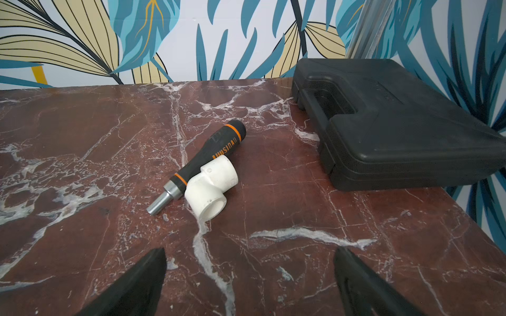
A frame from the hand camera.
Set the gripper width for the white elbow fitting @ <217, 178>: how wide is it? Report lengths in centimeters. I'd say 4.1 cm.
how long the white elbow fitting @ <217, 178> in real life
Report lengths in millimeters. around 60 mm
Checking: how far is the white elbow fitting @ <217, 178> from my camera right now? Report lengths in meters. Somewhere near 0.192 m.
